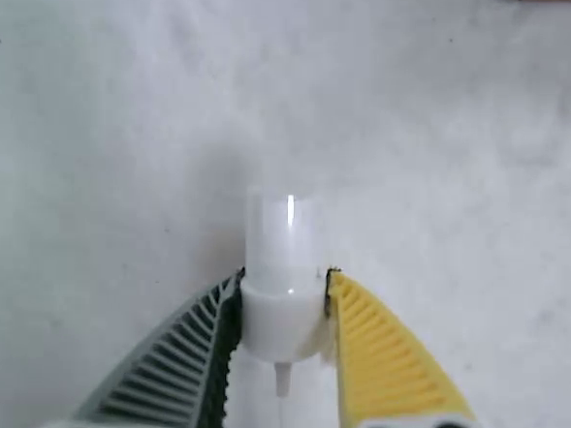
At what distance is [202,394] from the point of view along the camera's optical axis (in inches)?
3.40

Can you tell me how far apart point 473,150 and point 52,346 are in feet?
0.52

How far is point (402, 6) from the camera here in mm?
132

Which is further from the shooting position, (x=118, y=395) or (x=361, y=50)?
(x=361, y=50)

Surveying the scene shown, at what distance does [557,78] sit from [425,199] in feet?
0.17

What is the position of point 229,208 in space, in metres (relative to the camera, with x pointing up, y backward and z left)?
(0.002, -0.145, 0.019)

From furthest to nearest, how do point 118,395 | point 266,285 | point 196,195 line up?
1. point 196,195
2. point 266,285
3. point 118,395

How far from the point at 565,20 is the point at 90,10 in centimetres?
14.9

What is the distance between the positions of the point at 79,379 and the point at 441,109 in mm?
154

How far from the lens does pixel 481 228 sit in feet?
0.43

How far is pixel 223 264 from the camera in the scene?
0.482 feet

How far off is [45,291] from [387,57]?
142mm

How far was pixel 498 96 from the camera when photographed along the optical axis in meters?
0.13

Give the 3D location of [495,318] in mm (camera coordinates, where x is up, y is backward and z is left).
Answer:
(-32, -133, -65)

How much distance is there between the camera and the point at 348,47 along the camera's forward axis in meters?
0.14

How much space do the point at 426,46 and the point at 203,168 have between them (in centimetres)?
7.9

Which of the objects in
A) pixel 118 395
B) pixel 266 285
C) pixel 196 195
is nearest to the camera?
pixel 118 395

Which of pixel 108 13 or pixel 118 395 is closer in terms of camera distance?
pixel 118 395

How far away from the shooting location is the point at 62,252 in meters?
0.16

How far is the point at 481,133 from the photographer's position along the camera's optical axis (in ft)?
0.43

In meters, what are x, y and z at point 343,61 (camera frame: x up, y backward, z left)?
(0.047, -0.136, -0.018)

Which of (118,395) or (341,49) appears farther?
(341,49)

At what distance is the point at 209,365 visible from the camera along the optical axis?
94 mm
